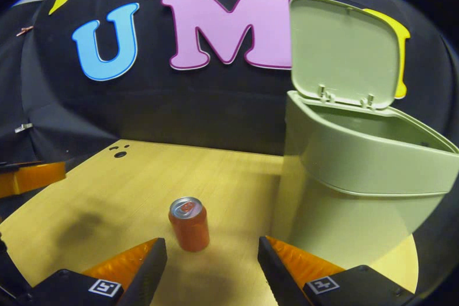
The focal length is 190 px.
The breadth of the pop can is about two inches.
distance from the pale green plastic bin @ (x=363, y=165) to the lid @ (x=327, y=50) is roughly eight inches
